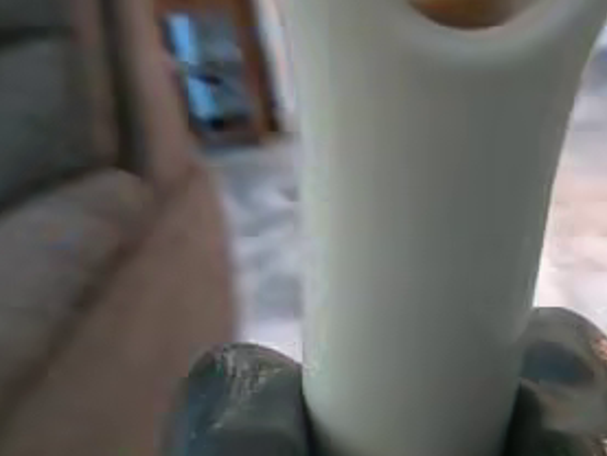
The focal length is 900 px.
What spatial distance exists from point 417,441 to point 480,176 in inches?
0.98

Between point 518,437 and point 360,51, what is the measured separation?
3.7 centimetres

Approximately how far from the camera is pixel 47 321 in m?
0.918

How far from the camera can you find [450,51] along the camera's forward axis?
61 millimetres

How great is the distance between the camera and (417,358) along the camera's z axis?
7.2cm

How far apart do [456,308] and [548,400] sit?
0.054 ft

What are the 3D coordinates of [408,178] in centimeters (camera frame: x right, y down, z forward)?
(0.8, -0.3, 6.6)

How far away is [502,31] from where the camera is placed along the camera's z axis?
6.3 cm

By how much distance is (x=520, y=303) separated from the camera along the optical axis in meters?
0.074

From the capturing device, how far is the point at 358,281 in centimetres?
7.1

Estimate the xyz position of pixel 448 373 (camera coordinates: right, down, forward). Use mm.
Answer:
(12, 12, 72)

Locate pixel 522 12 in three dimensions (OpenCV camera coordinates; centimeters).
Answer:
(1.6, -1.5, 6.5)

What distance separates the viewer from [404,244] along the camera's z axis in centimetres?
6.8

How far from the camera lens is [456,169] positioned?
0.065m

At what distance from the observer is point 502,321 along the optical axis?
72 millimetres

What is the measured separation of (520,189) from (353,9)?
19mm

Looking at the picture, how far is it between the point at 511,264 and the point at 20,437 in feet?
2.816
